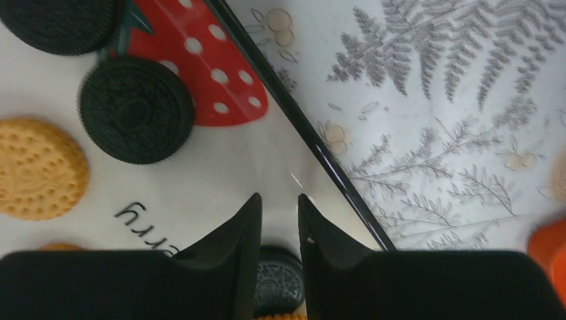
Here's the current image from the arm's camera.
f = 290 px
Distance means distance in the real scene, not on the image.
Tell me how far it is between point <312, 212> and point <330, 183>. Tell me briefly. Approximately 0.043m.
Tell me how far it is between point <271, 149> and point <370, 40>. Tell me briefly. Approximately 0.070m.
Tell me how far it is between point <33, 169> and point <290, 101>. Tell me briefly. Approximately 0.120m.
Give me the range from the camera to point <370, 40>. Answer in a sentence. I'd estimate 0.133m.
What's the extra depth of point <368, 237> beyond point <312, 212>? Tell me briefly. Roughly 0.052m.
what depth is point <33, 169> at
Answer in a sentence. I'd estimate 0.126m.
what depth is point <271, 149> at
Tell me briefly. Roughly 0.146m from the viewpoint.
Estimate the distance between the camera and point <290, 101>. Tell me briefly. 0.139m, roughly.
